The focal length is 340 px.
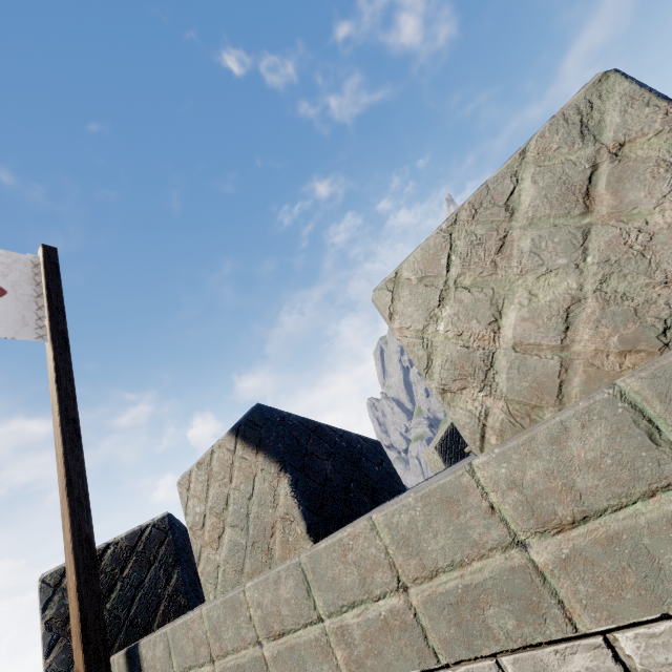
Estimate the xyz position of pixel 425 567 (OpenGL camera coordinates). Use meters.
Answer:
(0.35, -0.89, -1.30)

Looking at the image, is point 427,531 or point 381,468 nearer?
point 427,531

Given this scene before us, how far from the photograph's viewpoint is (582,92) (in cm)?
134

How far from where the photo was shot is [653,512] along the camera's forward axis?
0.93 m

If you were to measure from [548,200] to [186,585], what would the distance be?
176 inches

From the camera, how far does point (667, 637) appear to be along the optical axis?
90 cm

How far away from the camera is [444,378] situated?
62.5 inches

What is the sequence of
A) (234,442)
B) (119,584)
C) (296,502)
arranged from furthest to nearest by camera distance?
1. (119,584)
2. (234,442)
3. (296,502)

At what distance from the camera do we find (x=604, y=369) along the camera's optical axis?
123 centimetres

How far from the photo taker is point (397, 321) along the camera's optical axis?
5.79 feet

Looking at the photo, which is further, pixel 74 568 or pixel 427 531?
pixel 74 568

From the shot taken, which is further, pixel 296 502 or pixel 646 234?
pixel 296 502

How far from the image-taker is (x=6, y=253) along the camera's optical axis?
13.8 feet

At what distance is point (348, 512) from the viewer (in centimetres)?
231

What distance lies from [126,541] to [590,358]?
4.52 metres

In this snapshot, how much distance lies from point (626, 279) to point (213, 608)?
108 inches

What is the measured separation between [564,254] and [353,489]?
202 cm

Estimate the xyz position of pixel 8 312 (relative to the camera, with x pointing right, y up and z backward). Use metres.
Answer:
(-3.68, 0.27, -3.78)

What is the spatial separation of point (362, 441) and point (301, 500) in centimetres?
94

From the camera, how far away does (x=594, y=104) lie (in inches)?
51.6

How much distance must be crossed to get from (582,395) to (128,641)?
14.6 feet

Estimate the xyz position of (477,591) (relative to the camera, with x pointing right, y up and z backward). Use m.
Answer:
(0.50, -0.90, -1.18)

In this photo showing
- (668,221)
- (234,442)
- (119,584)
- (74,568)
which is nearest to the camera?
(668,221)
